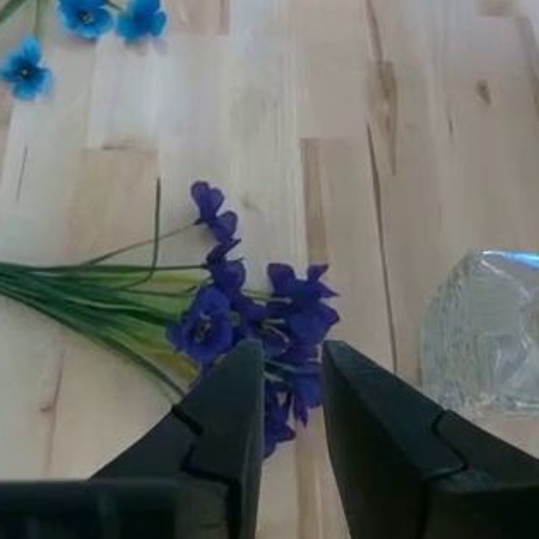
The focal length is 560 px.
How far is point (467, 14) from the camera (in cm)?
39.8
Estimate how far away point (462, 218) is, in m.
0.337
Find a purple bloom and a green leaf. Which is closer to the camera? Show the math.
Purple bloom: at (199, 336), depth: about 24.3 cm
Green leaf: at (12, 4), depth: about 35.7 cm
Compare the depths: 24.3 < 35.7
Closer: purple bloom
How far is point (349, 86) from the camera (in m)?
0.365
